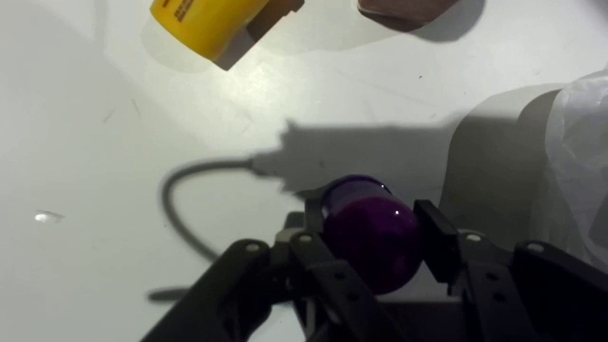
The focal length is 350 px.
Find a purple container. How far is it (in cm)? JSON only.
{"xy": [373, 244], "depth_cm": 14.4}
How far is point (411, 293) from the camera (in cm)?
21.8
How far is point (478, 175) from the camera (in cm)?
20.3
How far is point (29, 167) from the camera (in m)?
0.205
